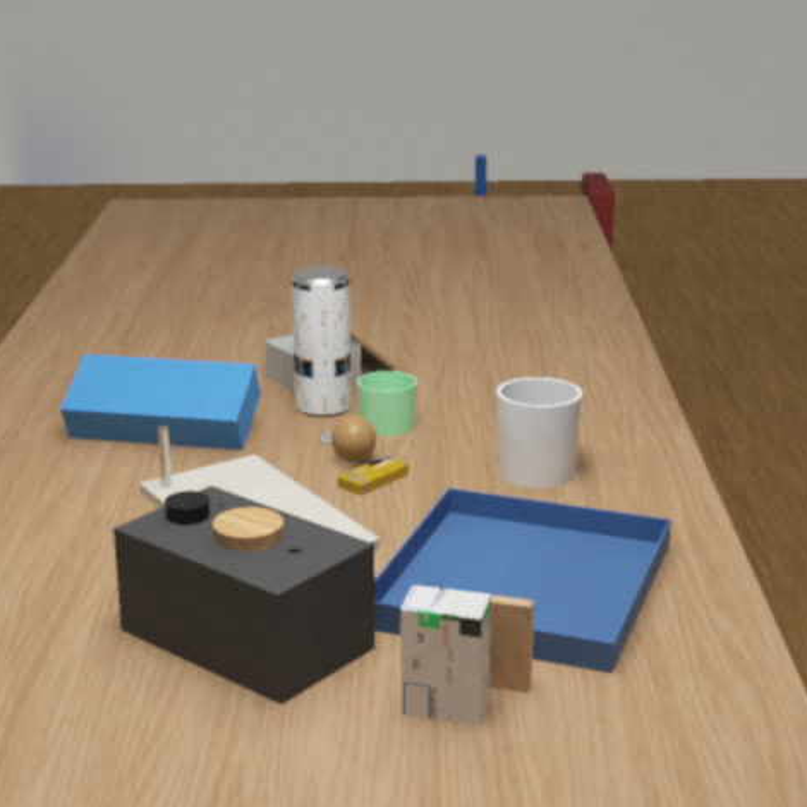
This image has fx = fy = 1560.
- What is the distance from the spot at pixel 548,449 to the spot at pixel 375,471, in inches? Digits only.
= 5.7
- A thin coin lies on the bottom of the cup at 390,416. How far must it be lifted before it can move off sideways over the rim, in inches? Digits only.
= 1.4
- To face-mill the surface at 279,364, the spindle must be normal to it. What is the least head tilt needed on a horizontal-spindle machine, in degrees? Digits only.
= 0
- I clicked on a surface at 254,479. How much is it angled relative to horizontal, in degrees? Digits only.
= 0
